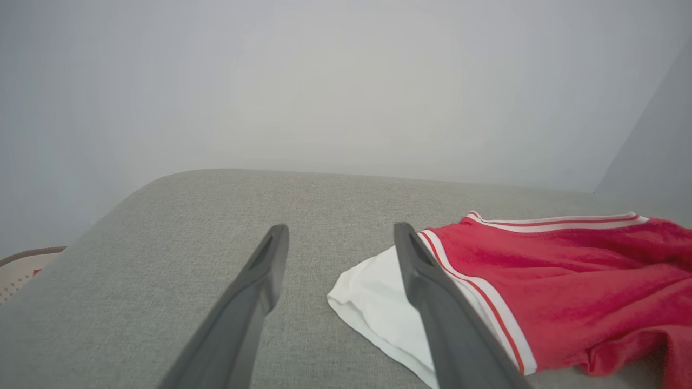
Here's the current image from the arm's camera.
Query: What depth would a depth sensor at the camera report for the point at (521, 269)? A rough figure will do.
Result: around 24 centimetres
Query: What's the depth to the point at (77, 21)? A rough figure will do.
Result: around 46 centimetres
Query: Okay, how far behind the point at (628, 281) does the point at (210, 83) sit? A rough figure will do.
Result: around 31 centimetres
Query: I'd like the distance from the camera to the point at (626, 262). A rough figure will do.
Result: around 25 centimetres
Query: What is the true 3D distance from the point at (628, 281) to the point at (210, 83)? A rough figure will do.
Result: around 66 centimetres
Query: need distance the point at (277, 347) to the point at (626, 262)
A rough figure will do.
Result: around 33 centimetres
